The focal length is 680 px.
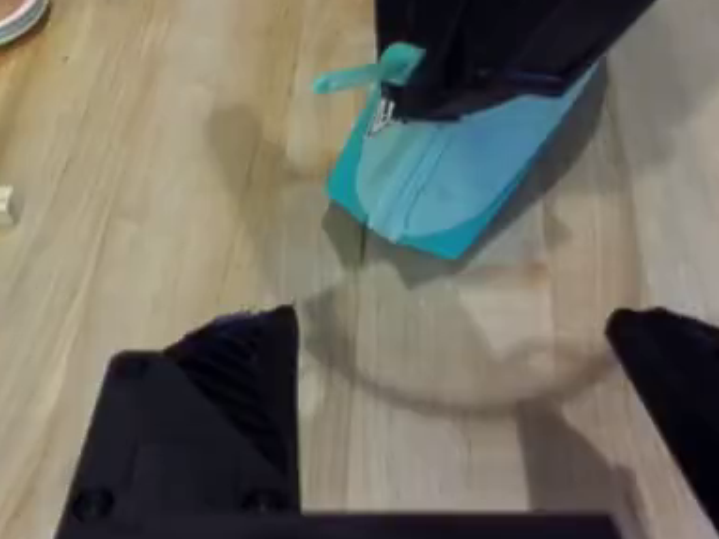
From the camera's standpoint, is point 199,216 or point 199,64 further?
point 199,64

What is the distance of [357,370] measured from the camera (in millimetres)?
315

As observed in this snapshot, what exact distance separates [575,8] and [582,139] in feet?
0.69

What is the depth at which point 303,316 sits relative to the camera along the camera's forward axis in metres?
0.33

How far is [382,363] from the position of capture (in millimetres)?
317

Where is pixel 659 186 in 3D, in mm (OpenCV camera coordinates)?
(153, -42, 365)

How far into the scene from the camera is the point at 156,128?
38.7 centimetres

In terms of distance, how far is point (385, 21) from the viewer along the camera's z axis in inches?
9.52

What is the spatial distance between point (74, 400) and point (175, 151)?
0.15 m

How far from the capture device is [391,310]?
1.084 ft

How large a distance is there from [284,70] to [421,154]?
15.3 cm

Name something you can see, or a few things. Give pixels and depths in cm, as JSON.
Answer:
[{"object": "bag", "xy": [457, 183], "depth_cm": 31.5}]

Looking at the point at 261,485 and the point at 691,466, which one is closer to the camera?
the point at 261,485

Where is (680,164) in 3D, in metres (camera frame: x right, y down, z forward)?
(0.166, -0.055, 0.373)

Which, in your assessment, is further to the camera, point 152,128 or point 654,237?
point 152,128

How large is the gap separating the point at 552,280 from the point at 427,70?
0.15m

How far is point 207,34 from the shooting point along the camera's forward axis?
424mm

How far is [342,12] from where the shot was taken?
0.43 m
